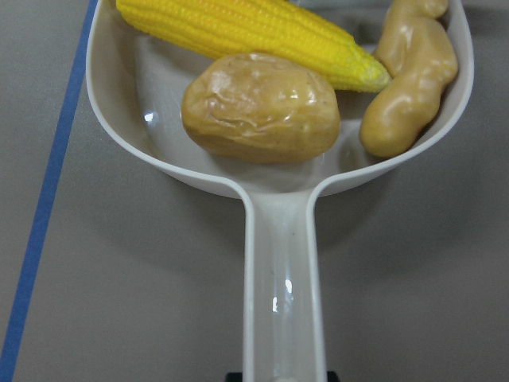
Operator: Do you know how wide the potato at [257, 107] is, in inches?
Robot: My estimate is 3.2 in.
